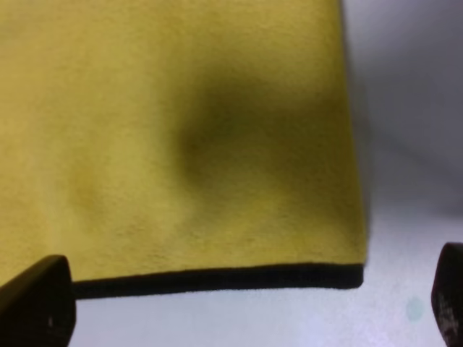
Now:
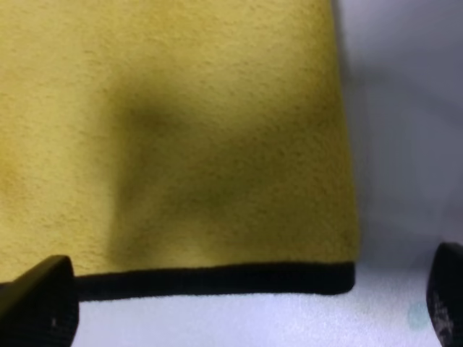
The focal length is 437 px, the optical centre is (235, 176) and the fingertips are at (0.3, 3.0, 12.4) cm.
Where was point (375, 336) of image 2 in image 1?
[381, 326]
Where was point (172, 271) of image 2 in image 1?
[220, 270]
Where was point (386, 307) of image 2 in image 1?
[389, 302]
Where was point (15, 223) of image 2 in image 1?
[94, 232]
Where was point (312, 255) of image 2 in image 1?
[330, 258]
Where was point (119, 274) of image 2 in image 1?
[177, 272]
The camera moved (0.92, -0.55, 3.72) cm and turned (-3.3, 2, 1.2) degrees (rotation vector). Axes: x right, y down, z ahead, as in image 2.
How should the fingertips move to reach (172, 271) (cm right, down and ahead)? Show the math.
In image 1: (220, 270)
Lens distortion: small
With the camera's turn undone = (220, 270) rotated by (3.3, -2, -1.2) degrees = (207, 245)
Parallax in x = 207 - 172 = 35 px
Pixels from centre = 207 - 235 = -28 px
Depth = (focal length * move right - pixels from centre * move ahead) / parallax = (437 * 0.92 - (-28) * 3.72) / 35 = (402.04 - (-104.16)) / 35 = 506.2 / 35 = 14.5 cm
Right of the camera = (x - centre x) * depth / focal length = (172 - 235) * 14.5 / 437 = -2.1 cm
Down from the camera = (y - centre y) * depth / focal length = (271 - 176) * 14.5 / 437 = 3.2 cm
Offset = (right, down, depth) - fingertips = (-2.1, 3.2, 14.5) - (0.3, 3.0, 12.4) = (-2.4, 0.2, 2.1) cm
Is that point where the fingertips would close? no
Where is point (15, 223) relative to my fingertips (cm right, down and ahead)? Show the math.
In image 1: (94, 232)
Lens distortion: small
With the camera's turn undone = (94, 232) rotated by (3.3, -2, -1.2) degrees = (79, 210)
Parallax in x = 79 - 15 = 64 px
Pixels from centre = 79 - 235 = -156 px
Depth = (focal length * move right - pixels from centre * move ahead) / parallax = (437 * 0.92 - (-156) * 3.72) / 64 = (402.04 - (-580.32)) / 64 = 982.36 / 64 = 15.3 cm
Right of the camera = (x - centre x) * depth / focal length = (15 - 235) * 15.3 / 437 = -7.7 cm
Down from the camera = (y - centre y) * depth / focal length = (223 - 176) * 15.3 / 437 = 1.6 cm
Offset = (right, down, depth) - fingertips = (-7.7, 1.6, 15.3) - (0.3, 3.0, 12.4) = (-8.0, -1.4, 2.9) cm
Is that point where the fingertips would close? no
